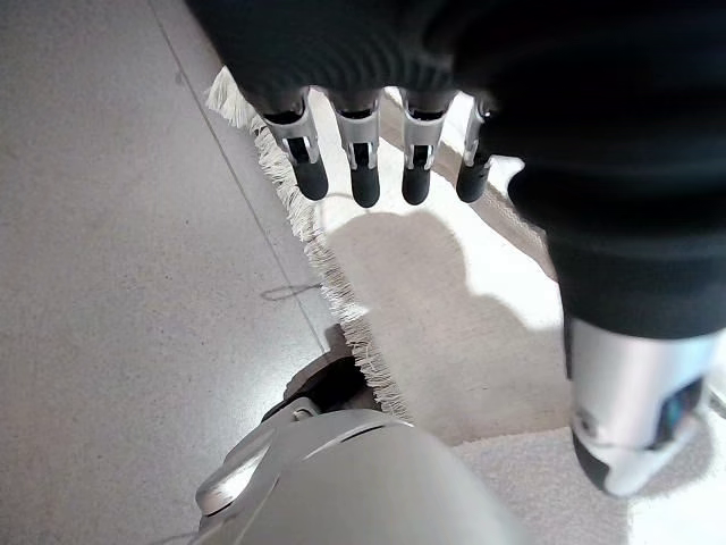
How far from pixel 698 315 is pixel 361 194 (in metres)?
0.149

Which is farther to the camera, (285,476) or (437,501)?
(285,476)

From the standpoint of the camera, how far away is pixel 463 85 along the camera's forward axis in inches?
2.47

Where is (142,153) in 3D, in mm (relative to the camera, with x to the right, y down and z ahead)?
(-399, -243, 622)

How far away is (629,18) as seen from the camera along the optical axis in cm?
4.2

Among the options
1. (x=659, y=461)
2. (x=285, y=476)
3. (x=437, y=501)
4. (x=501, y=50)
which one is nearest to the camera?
(x=501, y=50)

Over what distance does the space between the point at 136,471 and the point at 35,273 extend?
1.180 ft

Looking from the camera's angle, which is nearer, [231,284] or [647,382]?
[647,382]

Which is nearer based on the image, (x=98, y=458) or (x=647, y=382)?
(x=647, y=382)

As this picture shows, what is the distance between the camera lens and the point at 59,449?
54.5 centimetres

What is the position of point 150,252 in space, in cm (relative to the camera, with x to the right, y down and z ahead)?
(-37.2, -6.8, 60.1)

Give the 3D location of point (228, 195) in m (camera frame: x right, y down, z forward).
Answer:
(-0.253, -0.172, 0.632)

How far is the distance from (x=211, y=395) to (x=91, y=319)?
22.9cm

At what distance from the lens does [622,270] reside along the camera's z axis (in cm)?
6.2

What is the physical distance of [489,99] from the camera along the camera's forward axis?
2.40 inches

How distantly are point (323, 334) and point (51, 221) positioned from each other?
487mm

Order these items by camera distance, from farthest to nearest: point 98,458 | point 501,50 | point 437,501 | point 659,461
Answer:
point 98,458
point 437,501
point 659,461
point 501,50

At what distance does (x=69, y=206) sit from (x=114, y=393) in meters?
0.322

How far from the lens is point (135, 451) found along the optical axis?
556mm

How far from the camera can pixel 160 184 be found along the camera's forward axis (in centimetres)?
61.9

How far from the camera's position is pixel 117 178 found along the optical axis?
0.611m

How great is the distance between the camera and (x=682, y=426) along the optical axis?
3.10 inches

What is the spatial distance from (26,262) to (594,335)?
0.790 metres
